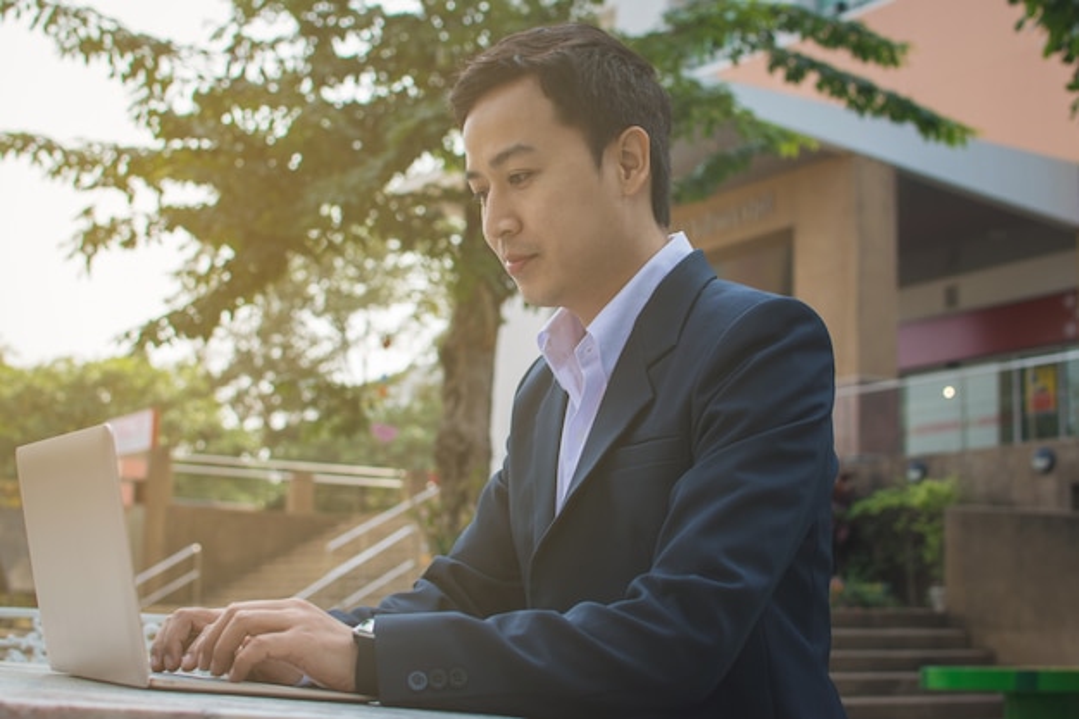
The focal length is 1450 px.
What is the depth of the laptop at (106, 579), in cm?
153.4
